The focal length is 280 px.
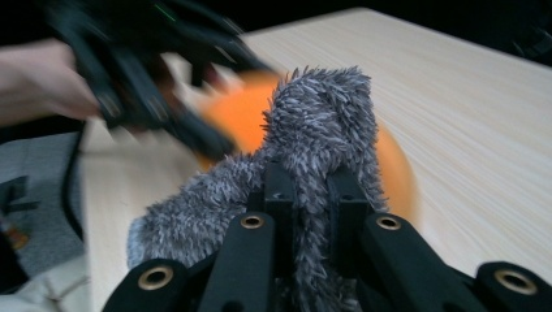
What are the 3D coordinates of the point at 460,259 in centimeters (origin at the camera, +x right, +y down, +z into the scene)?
(13.1, 7.3, 19.9)

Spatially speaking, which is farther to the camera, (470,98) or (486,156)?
(470,98)

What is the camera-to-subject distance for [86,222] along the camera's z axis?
23.5 cm

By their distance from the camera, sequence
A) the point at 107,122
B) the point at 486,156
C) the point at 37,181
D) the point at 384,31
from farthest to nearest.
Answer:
the point at 37,181, the point at 384,31, the point at 486,156, the point at 107,122

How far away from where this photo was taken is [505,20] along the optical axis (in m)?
1.279

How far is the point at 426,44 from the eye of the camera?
48.0cm

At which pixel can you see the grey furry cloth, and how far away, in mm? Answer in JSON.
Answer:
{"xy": [319, 150], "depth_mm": 86}

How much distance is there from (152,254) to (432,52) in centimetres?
51.3

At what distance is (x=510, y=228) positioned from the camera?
21.6cm

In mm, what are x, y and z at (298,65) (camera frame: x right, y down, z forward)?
(36, -140, 438)

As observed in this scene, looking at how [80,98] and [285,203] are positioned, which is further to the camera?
[80,98]

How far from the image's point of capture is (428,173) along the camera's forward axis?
260 mm

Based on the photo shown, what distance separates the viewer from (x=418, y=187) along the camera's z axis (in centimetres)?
24.9

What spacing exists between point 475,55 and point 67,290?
62.5cm

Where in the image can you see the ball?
[240, 117]

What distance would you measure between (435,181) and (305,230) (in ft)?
0.725

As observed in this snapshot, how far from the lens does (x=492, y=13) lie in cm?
127.8

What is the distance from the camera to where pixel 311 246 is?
78mm

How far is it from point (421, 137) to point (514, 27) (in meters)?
1.485
